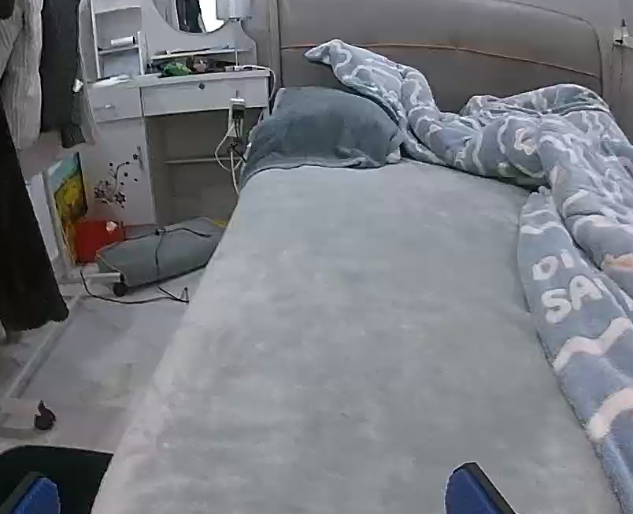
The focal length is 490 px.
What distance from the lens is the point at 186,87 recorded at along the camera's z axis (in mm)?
1679

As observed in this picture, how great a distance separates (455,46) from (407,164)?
0.916 meters

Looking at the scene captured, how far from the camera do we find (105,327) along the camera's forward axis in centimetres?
129.7

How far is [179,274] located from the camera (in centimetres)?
159.5

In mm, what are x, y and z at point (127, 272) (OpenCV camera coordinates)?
(-607, 41, 1478)

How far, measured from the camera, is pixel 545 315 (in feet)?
1.492

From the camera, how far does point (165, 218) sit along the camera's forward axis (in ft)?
6.535

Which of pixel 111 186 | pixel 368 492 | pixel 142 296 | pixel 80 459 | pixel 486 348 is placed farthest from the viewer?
pixel 111 186

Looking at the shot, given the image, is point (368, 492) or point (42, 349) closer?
point (368, 492)

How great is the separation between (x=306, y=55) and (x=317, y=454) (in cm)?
155.8

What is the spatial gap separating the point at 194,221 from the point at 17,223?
1.115 meters

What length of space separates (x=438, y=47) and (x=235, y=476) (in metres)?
1.878

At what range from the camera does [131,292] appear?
1.491 metres

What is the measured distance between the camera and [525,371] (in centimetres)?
40.3

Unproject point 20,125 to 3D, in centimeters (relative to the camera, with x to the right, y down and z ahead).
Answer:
(-72.8, -36.3, 103.1)

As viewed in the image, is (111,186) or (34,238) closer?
(34,238)

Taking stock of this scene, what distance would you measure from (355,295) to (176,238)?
49.21 inches

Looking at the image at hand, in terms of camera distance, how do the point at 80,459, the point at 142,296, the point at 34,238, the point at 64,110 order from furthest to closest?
the point at 142,296 → the point at 64,110 → the point at 34,238 → the point at 80,459

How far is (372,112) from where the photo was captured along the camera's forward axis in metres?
1.262

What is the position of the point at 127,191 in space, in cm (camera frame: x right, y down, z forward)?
(-73.8, -27.6, 180.9)

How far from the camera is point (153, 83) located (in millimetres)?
1661

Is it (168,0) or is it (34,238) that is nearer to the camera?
(34,238)

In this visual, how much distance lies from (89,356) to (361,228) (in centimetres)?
84.0
